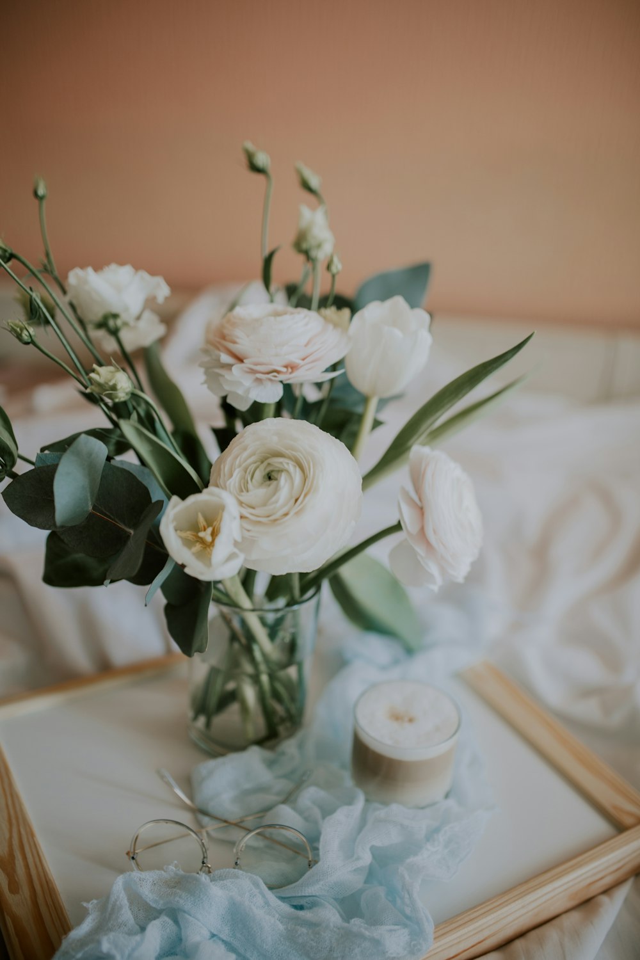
To grasp the candle in glass jar at (x=405, y=742), the gripper must open about 6.9 cm.
Measured end to end, the clear glass vase at (x=253, y=675) is approximately 14.1 cm.
Side to side, the width of the clear glass vase at (x=253, y=675) is about 8.1 cm.
Out of the blush pink ranunculus flower at (x=268, y=351) and the candle in glass jar at (x=405, y=742), the one further from the camera is the candle in glass jar.
The maximum extent of the blush pink ranunculus flower at (x=268, y=351) is roughly 8.5 cm.
The vector from the candle in glass jar at (x=405, y=742) to the blush pink ranunculus flower at (x=268, y=351) has a length of 27.7 cm.
